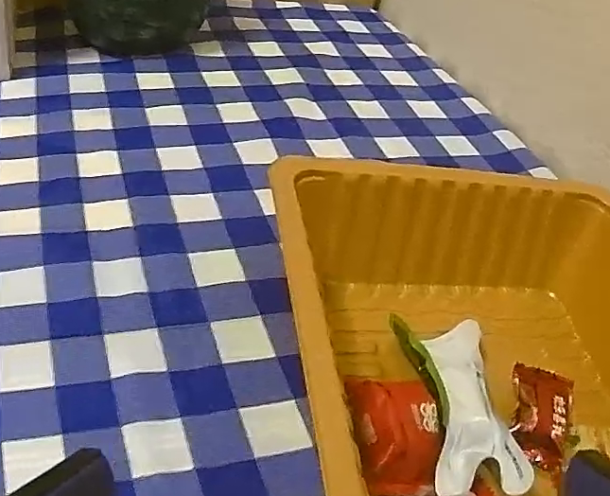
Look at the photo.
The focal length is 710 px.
How far is pixel column 521, row 242 from where the picture was taken?
A. 2.6 inches
B. 4.8 inches
C. 15.8 inches
D. 8.7 inches
=> C.
How far is the white wrapper seen at column 478, row 415 from where the picture was taken?
A. 11.8 inches
B. 3.2 inches
C. 6.2 inches
=> A.
How far is pixel column 142, row 270 from where the picture was taken?
A. 6.8 inches
B. 22.0 inches
C. 10.1 inches
D. 14.9 inches
=> D.
How far is the orange plastic tray seen at column 454, row 216 from where the picture was taken?
A. 26.9 inches
B. 15.2 inches
=> B.
How far is pixel column 114, row 381 from where the picture was taken?
A. 7.9 inches
B. 19.7 inches
C. 12.5 inches
=> C.
How far is pixel column 66, row 356 from where the picture was taken?
A. 5.6 inches
B. 8.4 inches
C. 3.7 inches
D. 12.7 inches
=> D.
Pick the nearer of pixel column 104, row 256 and pixel column 95, row 117.
A. pixel column 104, row 256
B. pixel column 95, row 117
=> A.
